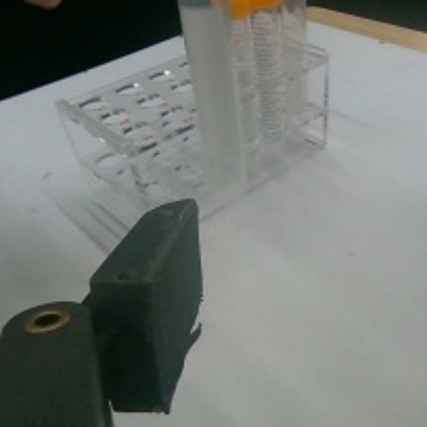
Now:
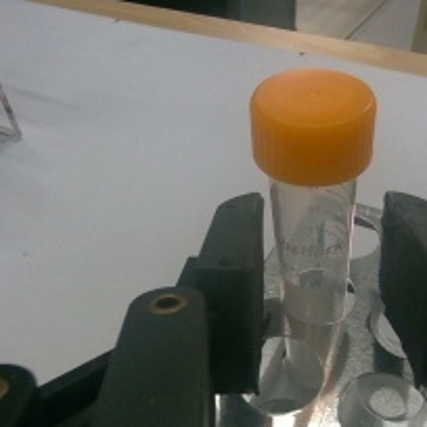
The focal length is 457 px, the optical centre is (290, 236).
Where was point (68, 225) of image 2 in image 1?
[382, 235]
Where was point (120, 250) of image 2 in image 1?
out of view
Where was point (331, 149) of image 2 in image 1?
moved
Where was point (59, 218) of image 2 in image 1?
[373, 228]
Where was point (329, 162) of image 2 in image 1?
moved
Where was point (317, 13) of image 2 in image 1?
out of view
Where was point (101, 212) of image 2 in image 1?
[409, 228]
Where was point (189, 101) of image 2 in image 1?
out of view
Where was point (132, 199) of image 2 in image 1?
out of view
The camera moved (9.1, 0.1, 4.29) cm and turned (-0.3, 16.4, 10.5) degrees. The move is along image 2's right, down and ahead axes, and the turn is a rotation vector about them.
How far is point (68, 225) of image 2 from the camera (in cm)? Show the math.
Same point in image 1: (382, 235)
Lens distortion: small
Without the rotation = (382, 235) rotated by (0.3, -16.4, -10.5) degrees = (249, 228)
Disparity in x = 249 - 68 = 181 px
Pixels from centre = 249 - 290 = -41 px
Depth = (focal length * move right - pixels from centre * move ahead) / disparity = (457 * 9.1 - (-41) * 4.29) / 181 = (4158.7 - (-175.89)) / 181 = 4334.59 / 181 = 23.9 cm
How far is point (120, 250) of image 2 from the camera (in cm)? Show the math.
Same point in image 1: out of view, so can't triangulate
Estimated depth ≈ 22.5 cm
